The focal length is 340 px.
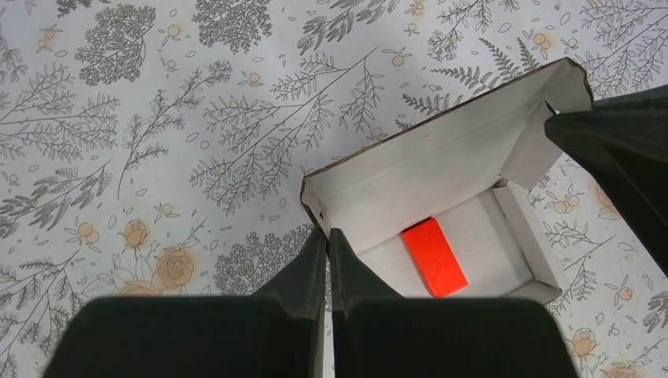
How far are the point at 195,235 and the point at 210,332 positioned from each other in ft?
0.778

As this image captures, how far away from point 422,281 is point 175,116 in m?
0.220

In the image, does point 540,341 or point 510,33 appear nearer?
point 540,341

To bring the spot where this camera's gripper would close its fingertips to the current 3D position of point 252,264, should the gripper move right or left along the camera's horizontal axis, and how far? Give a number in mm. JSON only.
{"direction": "left", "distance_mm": 59}

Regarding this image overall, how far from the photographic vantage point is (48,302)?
25.0cm

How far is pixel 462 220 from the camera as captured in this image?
0.804 feet

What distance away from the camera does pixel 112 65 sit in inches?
10.04

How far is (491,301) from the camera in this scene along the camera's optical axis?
0.111ft

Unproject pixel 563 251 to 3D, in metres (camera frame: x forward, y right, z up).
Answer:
(0.245, 0.166, -0.043)

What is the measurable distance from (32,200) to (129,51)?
134 millimetres

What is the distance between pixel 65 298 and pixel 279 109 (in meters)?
0.212

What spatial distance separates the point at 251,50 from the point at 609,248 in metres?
0.301

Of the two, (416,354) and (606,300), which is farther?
(606,300)

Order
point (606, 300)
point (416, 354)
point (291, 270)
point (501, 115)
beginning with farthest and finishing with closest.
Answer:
point (606, 300) > point (501, 115) > point (291, 270) > point (416, 354)

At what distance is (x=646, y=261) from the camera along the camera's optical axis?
9.58 inches

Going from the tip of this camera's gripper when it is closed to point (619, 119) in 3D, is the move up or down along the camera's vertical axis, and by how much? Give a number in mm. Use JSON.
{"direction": "up", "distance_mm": 43}

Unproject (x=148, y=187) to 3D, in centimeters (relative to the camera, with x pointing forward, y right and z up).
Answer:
(25.1, -14.0, 0.4)

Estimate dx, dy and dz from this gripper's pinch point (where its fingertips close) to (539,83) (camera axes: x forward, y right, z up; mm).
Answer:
(-13, 85, 63)

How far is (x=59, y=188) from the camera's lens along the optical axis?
0.829 ft

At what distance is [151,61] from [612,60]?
13.58 inches

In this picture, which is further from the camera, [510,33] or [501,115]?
[510,33]

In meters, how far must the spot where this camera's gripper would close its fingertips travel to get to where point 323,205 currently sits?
0.014

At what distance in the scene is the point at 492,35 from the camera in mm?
251

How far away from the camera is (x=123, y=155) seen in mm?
253

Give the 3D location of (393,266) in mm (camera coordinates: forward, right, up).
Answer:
(244, 42, -53)

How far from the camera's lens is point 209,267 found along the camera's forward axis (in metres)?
0.249

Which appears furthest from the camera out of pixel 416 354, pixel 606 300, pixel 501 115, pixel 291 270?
pixel 606 300
